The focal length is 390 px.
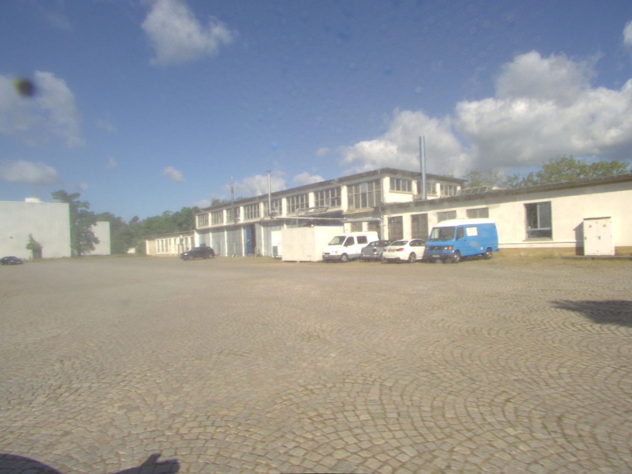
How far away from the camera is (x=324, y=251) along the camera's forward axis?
28449mm

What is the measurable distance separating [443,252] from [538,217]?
31.7 feet

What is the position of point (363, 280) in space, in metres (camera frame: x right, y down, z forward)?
(1.69, 1.50, 13.84)

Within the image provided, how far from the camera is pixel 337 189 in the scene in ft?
127

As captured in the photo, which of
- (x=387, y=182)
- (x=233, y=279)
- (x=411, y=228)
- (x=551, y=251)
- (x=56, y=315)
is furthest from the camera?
(x=387, y=182)

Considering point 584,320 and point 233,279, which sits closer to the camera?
point 584,320

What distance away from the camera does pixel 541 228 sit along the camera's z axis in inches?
942

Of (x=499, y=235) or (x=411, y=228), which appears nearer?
(x=499, y=235)

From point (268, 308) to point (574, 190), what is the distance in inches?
846

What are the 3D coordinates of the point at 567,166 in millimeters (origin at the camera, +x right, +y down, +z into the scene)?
(43284, -11591, 66591)

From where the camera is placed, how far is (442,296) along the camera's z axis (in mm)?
9748

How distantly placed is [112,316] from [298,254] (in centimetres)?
2291

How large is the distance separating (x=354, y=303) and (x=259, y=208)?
137 feet

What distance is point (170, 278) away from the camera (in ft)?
61.8

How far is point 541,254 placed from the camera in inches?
935

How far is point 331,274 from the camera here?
1722cm

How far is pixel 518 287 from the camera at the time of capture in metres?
11.3

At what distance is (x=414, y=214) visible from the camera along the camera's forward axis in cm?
3106

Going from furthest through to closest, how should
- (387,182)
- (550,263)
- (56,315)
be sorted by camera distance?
(387,182) → (550,263) → (56,315)

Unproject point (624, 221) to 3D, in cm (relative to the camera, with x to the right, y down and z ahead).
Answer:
(1652, -83, 2063)

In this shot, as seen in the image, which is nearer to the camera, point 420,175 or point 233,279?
point 233,279

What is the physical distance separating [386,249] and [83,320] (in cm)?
1852

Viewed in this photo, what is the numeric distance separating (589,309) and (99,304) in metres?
11.7
